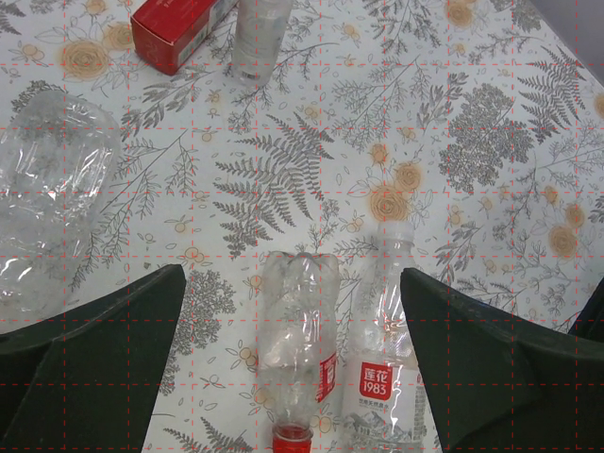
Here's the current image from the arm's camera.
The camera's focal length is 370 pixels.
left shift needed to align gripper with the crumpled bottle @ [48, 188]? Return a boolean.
True

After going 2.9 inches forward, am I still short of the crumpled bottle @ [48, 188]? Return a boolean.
True

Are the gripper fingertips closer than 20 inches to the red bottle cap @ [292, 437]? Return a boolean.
True

